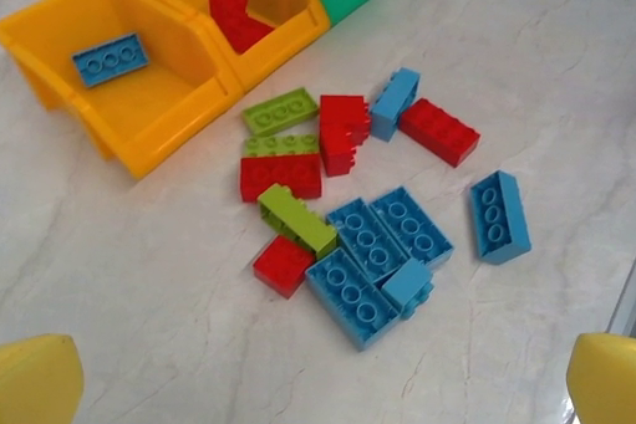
<question>From the camera's view, which way should the gripper move to reach the red brick at 234,6: right or left?</question>
<answer>Left.</answer>
<question>Suppose the camera faces due south. Is the blue brick at 111,61 on the west or east side of the red brick at 234,6?</question>
<answer>East.</answer>
<question>Moving the blue brick at 111,61 the least distance sideways to touch a side border, which border, right or left, would it touch?</question>
<answer>Left.</answer>
